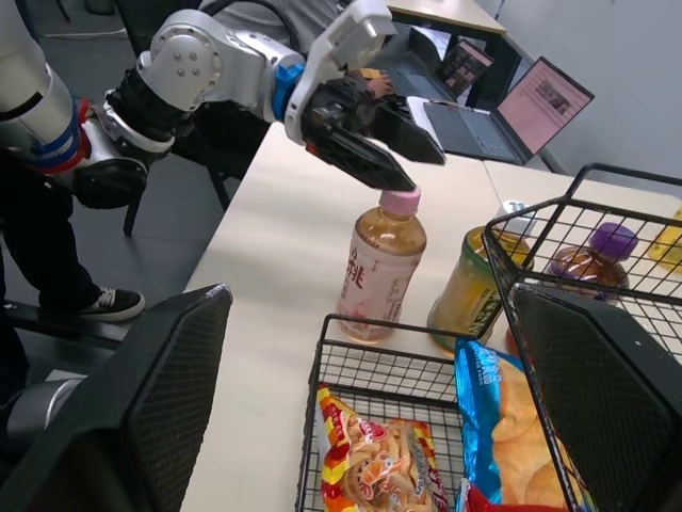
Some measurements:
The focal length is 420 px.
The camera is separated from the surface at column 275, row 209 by 51.1 centimetres.
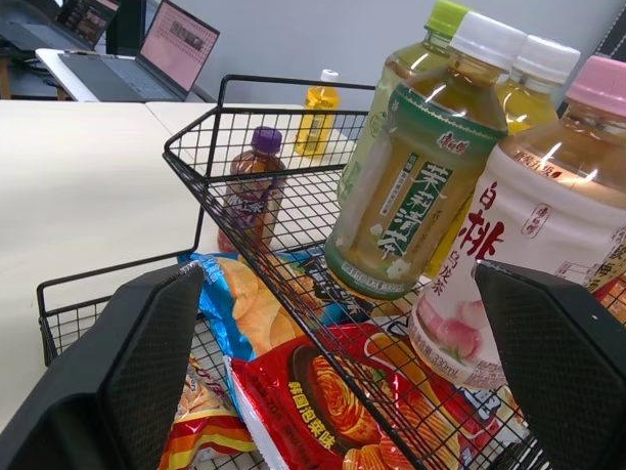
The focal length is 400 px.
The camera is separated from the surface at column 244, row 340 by 27.7 centimetres.
